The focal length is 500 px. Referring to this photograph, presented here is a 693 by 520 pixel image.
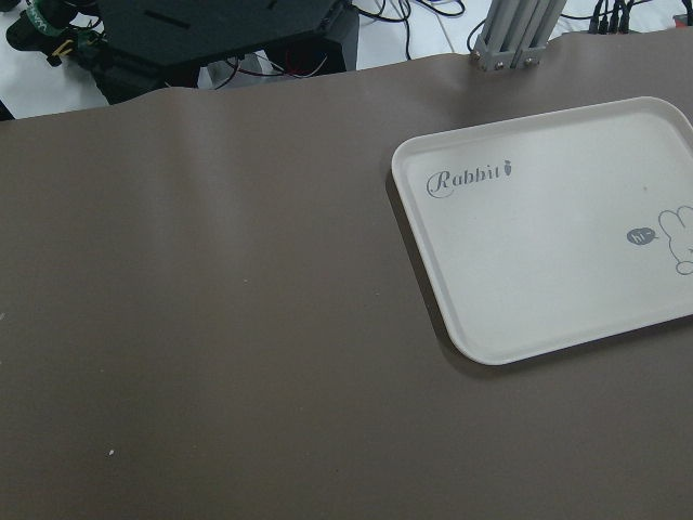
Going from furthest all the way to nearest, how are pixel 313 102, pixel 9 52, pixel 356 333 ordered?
1. pixel 9 52
2. pixel 313 102
3. pixel 356 333

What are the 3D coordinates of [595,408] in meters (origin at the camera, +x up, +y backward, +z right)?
(-0.111, -0.383, 0.189)

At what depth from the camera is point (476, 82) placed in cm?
51.9

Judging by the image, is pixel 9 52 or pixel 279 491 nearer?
pixel 279 491

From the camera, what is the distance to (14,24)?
0.57 meters

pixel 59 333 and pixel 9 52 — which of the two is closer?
pixel 59 333

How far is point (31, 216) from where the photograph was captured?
0.43m

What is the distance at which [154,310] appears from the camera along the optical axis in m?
0.40

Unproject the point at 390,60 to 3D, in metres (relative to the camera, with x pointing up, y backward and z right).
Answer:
(0.274, -0.681, 0.058)

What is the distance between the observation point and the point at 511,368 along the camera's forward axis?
393 millimetres

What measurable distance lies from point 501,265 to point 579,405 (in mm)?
124

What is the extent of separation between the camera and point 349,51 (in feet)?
1.83

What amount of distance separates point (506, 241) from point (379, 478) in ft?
0.73

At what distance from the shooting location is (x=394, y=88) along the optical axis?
0.51 m

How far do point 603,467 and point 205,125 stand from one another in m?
0.44

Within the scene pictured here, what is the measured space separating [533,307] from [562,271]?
0.04 m

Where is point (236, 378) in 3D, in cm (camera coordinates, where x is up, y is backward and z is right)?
(-8.7, -38.1, -8.3)

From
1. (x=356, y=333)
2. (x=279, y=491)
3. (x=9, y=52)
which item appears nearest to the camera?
(x=279, y=491)

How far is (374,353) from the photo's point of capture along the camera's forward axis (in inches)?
15.49

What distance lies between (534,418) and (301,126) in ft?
1.08

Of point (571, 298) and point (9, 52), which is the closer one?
point (571, 298)

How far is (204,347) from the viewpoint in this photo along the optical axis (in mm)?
390

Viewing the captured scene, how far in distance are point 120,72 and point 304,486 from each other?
0.42 metres
